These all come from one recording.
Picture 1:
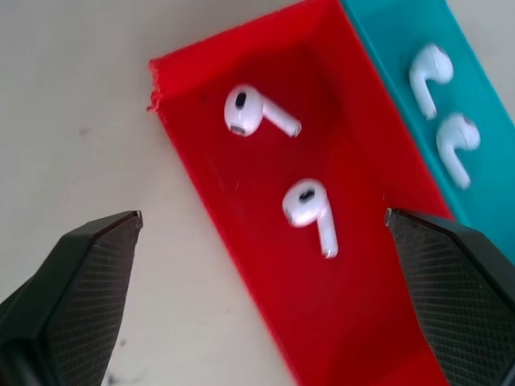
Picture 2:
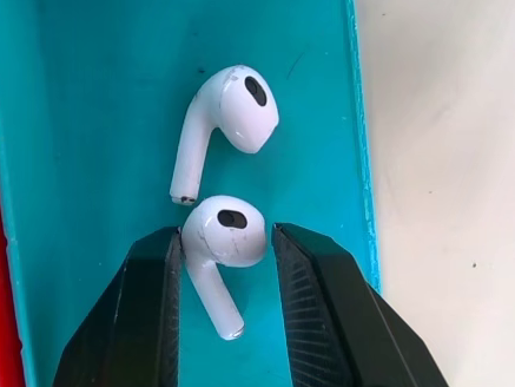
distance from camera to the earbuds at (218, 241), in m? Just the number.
0.096

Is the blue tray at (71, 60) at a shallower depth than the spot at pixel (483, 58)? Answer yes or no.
yes

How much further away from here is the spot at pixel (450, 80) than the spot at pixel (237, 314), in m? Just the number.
0.029

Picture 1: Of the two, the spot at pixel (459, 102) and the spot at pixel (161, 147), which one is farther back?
spot at pixel (459, 102)

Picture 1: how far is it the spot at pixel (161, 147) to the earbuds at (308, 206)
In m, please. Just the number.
0.084

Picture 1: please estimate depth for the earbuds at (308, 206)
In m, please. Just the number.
0.188

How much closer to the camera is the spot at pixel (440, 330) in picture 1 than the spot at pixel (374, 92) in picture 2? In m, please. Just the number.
0.051

